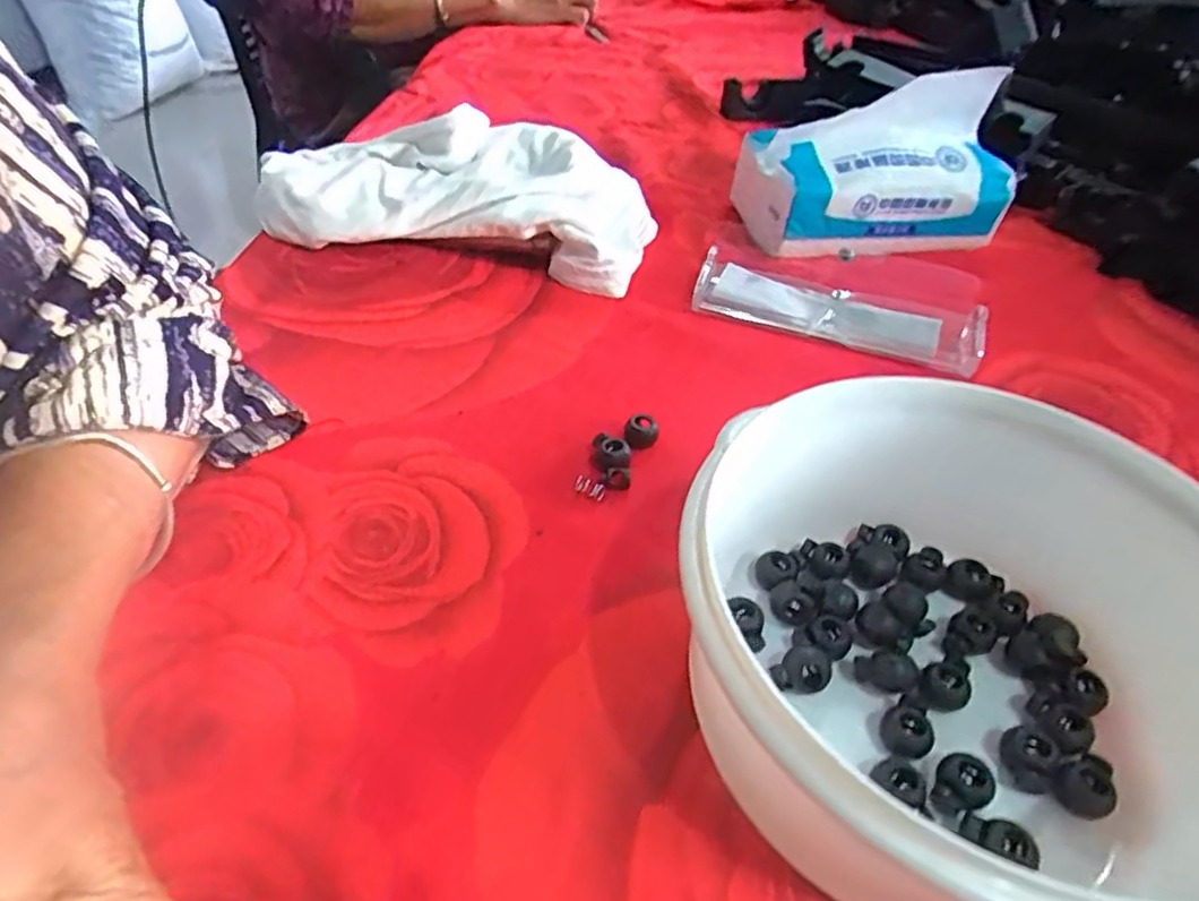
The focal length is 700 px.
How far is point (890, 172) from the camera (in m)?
0.41
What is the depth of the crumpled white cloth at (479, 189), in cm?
43.3
